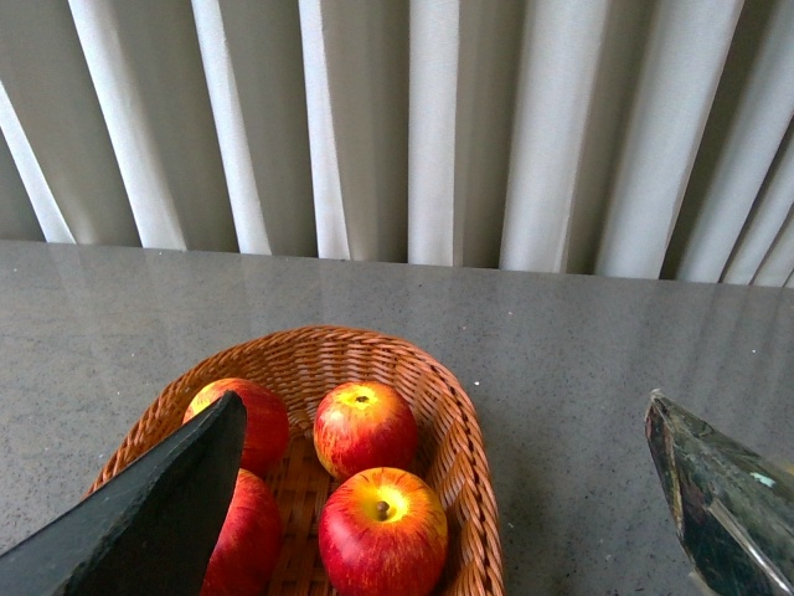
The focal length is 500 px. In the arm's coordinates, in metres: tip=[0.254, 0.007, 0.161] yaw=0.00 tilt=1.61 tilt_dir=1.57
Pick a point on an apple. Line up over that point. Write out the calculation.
Apple: pixel (381, 533)
Going straight down, the gripper lands: below the picture
Offset right in the picture: about -0.013 m
Offset up in the picture: about 0.088 m
Picture right, in the arm's axes = (cos(yaw), sin(yaw)) = (cos(0.00), sin(0.00)) = (1.000, 0.000)
Picture up, in the arm's axes = (-sin(yaw), cos(yaw)) = (0.000, 1.000)
Move = offset right * picture right + offset up * picture up = -0.013 * (1.000, 0.000) + 0.088 * (0.000, 1.000) = (-0.013, 0.088) m
New position = tip + move = (0.254, 0.007) + (-0.013, 0.088) = (0.241, 0.095) m
Distance to move = sqrt((-0.013)^2 + 0.088^2) = 0.089 m
Lined up before moving (within 0.02 m)? 0.089 >= 0.02, so no
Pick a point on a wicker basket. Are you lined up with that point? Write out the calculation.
Wicker basket: pixel (302, 363)
Going straight down, the gripper lands: below the picture
Offset right in the picture: about -0.085 m
Offset up in the picture: about 0.274 m
Picture right, in the arm's axes = (cos(yaw), sin(yaw)) = (cos(0.00), sin(0.00)) = (1.000, 0.000)
Picture up, in the arm's axes = (-sin(yaw), cos(yaw)) = (0.000, 1.000)
Move = offset right * picture right + offset up * picture up = -0.085 * (1.000, 0.000) + 0.274 * (0.000, 1.000) = (-0.085, 0.274) m
New position = tip + move = (0.254, 0.007) + (-0.085, 0.274) = (0.169, 0.281) m
Distance to move = sqrt((-0.085)^2 + 0.274^2) = 0.287 m
Lined up (within 0.02 m)? 0.287 >= 0.02, so no
